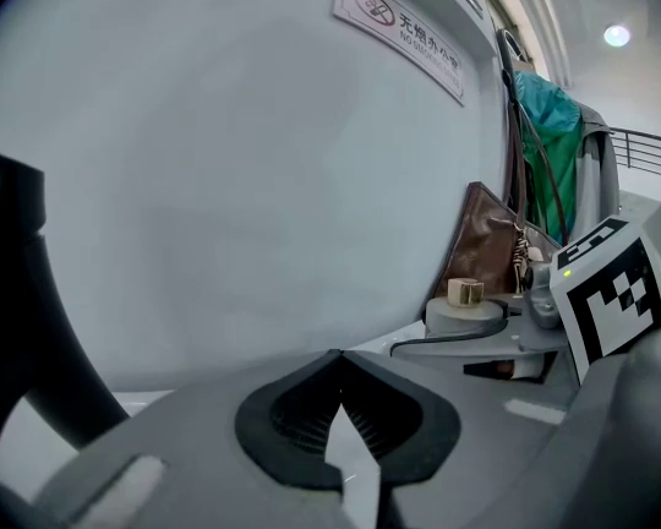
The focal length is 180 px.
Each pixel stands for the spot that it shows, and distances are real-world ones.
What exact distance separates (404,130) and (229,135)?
0.178m

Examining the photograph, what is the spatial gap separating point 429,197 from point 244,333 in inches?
10.37

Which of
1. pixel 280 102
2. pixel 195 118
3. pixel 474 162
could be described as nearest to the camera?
pixel 195 118

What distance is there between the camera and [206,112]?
0.093 m

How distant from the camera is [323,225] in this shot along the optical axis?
16.2cm

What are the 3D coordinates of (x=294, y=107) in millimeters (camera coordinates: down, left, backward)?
(-125, 29, -119)

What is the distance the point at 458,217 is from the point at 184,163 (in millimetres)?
351

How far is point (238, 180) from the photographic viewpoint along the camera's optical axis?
0.120m

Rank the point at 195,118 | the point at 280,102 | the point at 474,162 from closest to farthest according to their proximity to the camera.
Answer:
the point at 195,118 < the point at 280,102 < the point at 474,162

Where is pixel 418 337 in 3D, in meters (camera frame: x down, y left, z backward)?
(0.096, -0.114, -0.219)

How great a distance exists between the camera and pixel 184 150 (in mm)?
95

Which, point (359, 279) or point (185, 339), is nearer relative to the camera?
point (185, 339)

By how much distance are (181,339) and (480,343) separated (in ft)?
0.739

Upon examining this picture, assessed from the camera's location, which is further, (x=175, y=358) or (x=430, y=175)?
(x=430, y=175)

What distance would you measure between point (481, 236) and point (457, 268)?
6.7cm

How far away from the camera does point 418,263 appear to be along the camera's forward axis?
242 mm

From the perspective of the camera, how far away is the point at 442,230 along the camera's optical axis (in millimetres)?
251

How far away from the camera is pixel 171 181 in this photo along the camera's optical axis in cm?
9.8

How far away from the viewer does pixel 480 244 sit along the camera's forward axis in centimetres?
24.2

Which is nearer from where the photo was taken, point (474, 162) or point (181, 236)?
point (181, 236)

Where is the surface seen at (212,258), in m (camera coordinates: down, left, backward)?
(-0.004, 0.088, -0.125)

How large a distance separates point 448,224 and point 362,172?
0.178m

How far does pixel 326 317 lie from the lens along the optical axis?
19.1 cm
